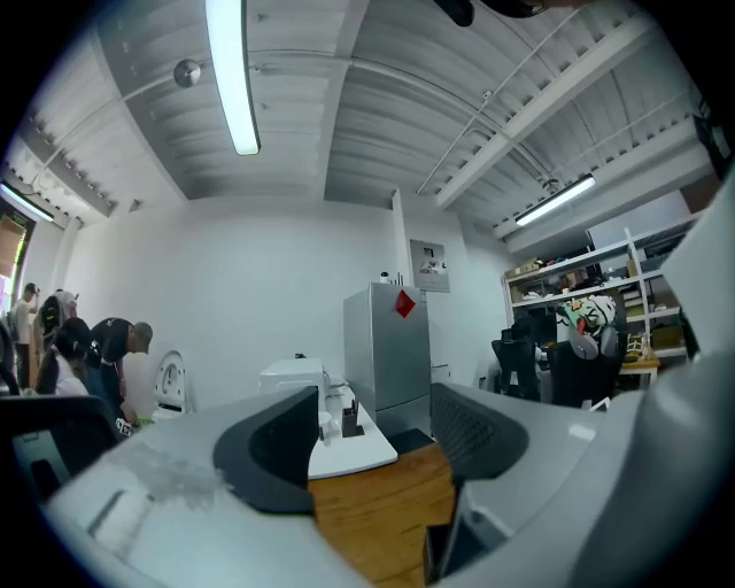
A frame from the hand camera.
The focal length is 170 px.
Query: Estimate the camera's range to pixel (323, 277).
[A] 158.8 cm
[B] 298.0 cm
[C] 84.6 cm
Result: A
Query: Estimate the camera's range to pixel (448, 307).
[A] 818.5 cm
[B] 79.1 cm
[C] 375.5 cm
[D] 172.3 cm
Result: D
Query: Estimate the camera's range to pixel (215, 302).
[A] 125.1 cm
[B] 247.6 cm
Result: A
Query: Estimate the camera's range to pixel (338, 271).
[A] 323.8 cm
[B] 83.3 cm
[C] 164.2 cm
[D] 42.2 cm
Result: C
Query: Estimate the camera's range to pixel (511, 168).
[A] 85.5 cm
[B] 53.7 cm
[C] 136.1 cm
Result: C
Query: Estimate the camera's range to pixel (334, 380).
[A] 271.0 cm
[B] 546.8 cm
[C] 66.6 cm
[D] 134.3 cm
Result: D
